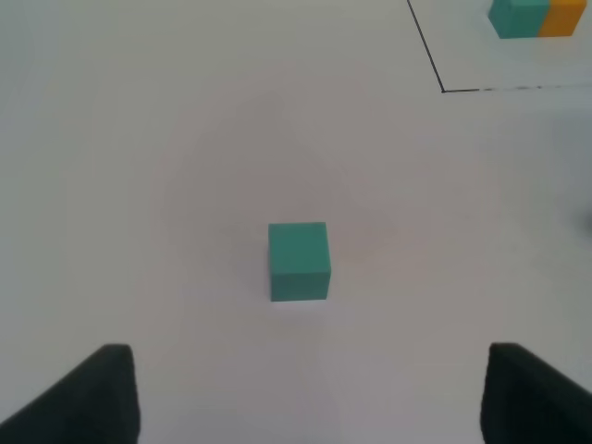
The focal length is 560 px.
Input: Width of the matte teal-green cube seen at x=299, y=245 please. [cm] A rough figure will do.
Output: 4 cm
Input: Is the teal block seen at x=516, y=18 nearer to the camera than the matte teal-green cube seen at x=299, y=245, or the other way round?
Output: the matte teal-green cube
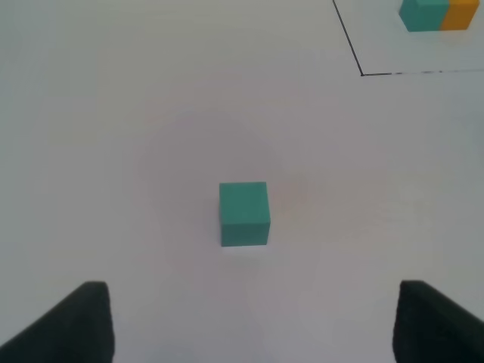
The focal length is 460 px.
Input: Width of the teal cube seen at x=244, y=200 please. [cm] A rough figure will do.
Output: 4 cm
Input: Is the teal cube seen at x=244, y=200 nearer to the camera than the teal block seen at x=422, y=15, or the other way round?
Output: the teal cube
